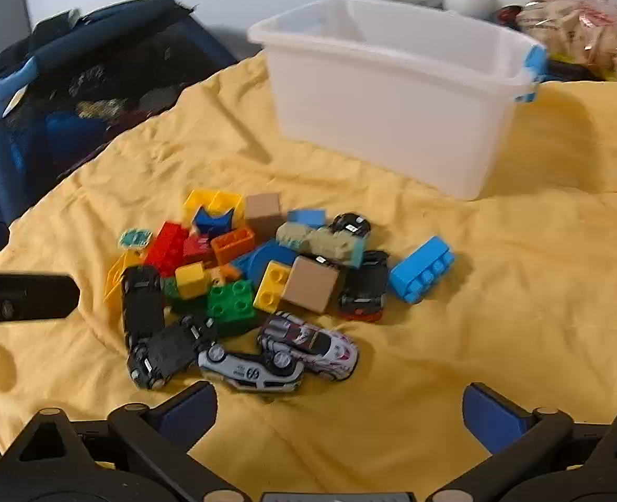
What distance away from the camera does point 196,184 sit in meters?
0.359

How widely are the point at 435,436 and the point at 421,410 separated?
1.8 centimetres

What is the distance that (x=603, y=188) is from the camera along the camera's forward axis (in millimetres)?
328

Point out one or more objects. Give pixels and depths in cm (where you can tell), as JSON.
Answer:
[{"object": "yellow cloth", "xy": [529, 310], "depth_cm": 24.1}, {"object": "silver car", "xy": [252, 370], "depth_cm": 20.6}, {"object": "white-and-purple car", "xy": [309, 344], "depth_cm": 21.0}, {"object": "dark blue bag", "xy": [58, 95]}, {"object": "white plastic bin", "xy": [398, 95], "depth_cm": 30.0}, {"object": "blue block", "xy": [422, 270], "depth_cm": 24.6}]

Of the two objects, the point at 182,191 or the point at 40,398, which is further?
the point at 182,191

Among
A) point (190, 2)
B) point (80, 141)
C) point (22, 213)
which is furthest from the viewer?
point (190, 2)

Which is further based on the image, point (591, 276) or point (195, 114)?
point (195, 114)

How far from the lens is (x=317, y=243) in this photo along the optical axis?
0.859ft

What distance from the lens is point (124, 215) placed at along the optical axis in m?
0.334

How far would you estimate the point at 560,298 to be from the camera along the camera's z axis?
0.245m

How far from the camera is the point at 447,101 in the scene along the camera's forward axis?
0.907ft

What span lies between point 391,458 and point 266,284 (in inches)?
5.08

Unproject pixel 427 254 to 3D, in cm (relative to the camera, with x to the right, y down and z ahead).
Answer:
(8.0, 0.1, 25.4)

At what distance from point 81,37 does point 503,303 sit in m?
0.658

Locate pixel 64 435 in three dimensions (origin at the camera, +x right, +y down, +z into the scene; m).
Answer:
(-0.053, 0.036, 0.064)

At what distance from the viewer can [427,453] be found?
181 millimetres

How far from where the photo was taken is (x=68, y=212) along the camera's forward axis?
0.353m

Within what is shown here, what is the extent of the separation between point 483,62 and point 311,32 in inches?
7.66
